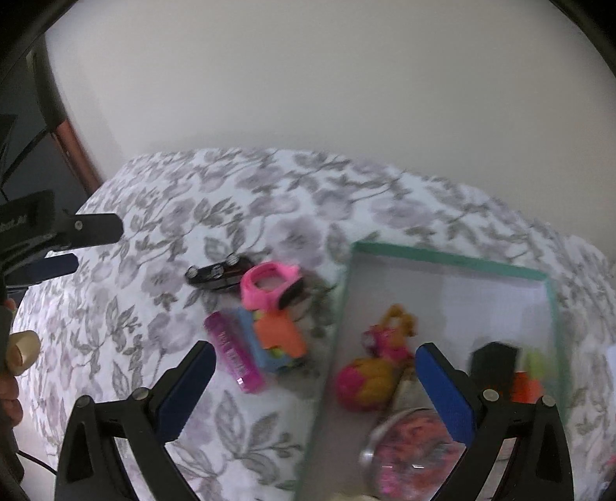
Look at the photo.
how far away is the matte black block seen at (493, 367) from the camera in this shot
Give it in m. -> 0.114
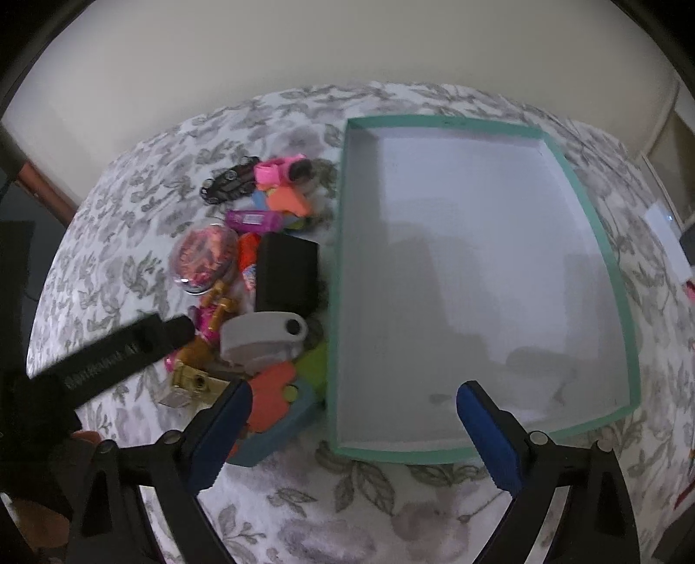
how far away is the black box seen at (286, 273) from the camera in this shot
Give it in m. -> 0.168
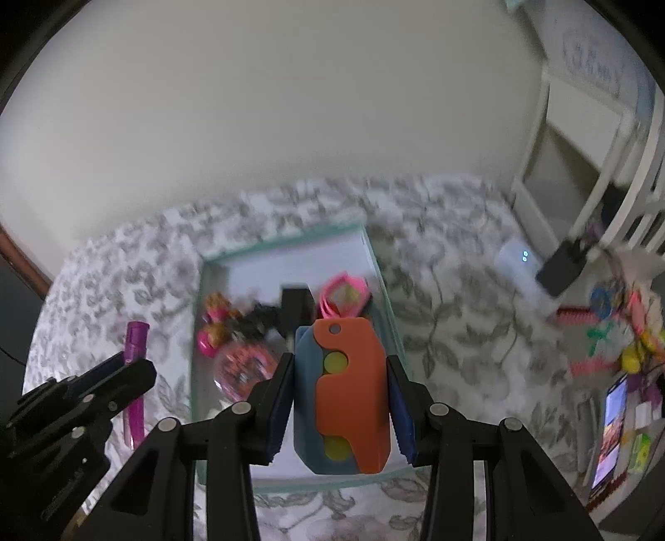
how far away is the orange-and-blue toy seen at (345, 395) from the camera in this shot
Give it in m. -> 0.094
